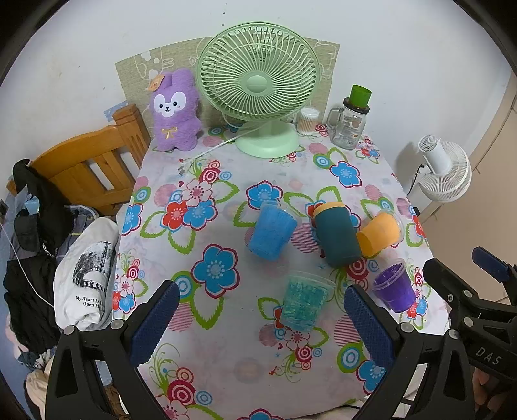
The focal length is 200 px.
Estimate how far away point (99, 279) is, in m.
0.39
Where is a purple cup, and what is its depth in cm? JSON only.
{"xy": [393, 286], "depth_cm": 25.8}
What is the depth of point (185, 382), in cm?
23.1
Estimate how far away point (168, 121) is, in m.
0.41
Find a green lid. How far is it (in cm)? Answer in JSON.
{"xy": [360, 96], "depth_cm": 36.6}
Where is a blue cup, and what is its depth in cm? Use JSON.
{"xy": [270, 231], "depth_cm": 31.3}
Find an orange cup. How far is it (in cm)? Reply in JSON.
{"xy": [380, 234], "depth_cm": 31.0}
